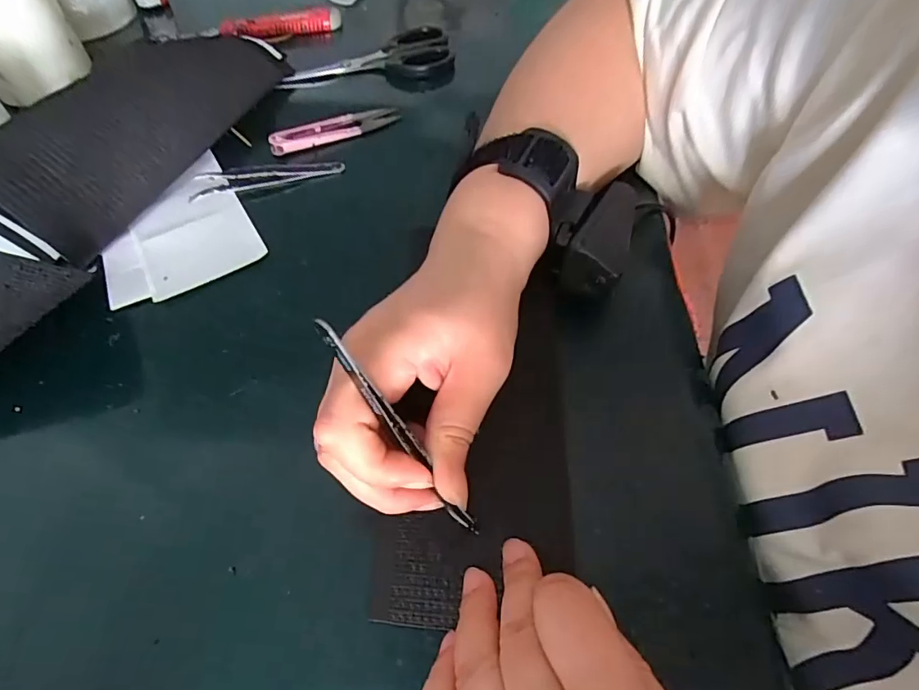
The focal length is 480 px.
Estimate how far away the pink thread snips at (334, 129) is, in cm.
37.2
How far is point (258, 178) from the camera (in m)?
0.348
